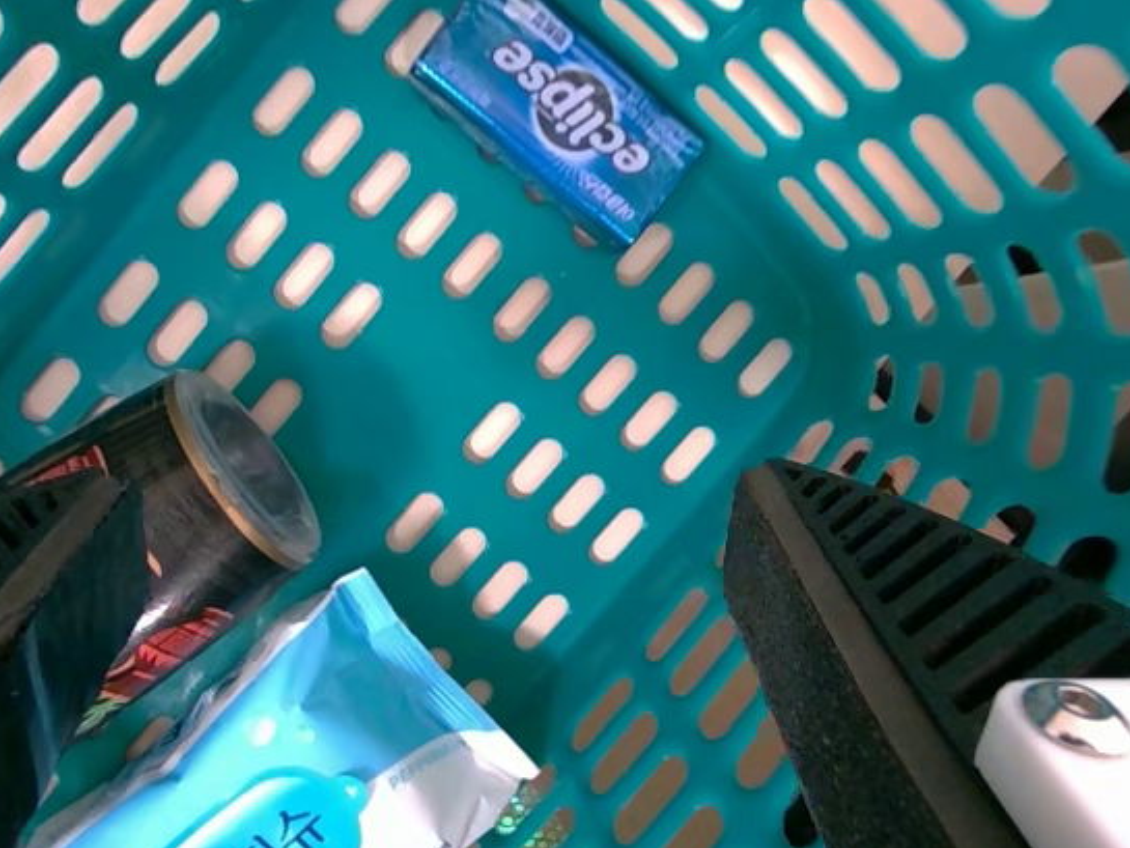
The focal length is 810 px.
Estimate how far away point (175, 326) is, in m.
0.238
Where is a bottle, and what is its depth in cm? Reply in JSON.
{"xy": [220, 502], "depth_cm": 18.3}
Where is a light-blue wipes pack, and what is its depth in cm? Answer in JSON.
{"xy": [293, 761], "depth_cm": 20.6}
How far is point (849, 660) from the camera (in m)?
0.078
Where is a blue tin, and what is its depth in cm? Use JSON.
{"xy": [558, 108], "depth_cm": 21.8}
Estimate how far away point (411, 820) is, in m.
0.213
